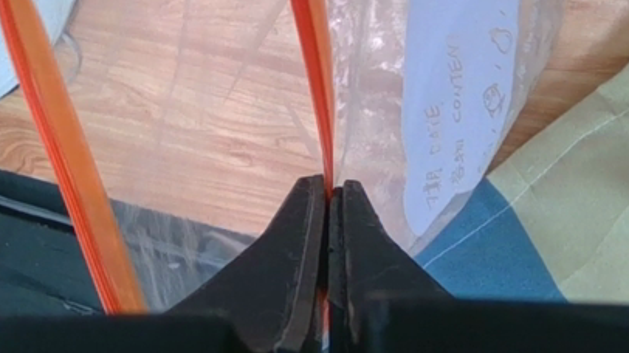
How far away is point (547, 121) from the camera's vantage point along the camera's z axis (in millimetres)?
357

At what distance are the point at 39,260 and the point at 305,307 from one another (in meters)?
0.501

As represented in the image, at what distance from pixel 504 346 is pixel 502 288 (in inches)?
11.80

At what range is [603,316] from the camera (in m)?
0.035

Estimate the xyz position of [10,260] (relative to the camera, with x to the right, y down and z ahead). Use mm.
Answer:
(-243, 66, 545)

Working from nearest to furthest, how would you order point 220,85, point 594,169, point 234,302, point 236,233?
point 234,302
point 594,169
point 220,85
point 236,233

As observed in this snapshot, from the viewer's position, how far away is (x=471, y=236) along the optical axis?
13.36 inches

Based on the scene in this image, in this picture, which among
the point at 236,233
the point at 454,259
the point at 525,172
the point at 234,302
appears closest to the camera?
the point at 234,302

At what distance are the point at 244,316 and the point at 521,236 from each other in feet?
0.862

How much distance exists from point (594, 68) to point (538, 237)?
96 millimetres

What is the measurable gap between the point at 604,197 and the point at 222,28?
0.774ft

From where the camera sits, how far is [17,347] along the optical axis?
0.114ft

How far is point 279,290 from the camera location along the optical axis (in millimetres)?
87

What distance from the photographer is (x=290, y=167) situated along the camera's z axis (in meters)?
0.424

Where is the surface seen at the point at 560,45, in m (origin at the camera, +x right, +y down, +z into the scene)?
(0.127, -0.068, 0.337)

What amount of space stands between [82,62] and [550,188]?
30.7 cm

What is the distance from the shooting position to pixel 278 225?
0.381 feet

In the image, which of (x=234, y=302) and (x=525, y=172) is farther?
(x=525, y=172)

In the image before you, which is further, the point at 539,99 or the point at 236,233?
the point at 236,233

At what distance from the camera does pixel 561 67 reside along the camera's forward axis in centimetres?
34.2

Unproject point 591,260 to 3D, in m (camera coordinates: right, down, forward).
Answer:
(0.116, 0.035, 0.280)

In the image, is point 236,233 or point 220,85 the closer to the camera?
point 220,85

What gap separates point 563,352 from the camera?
3.4 cm
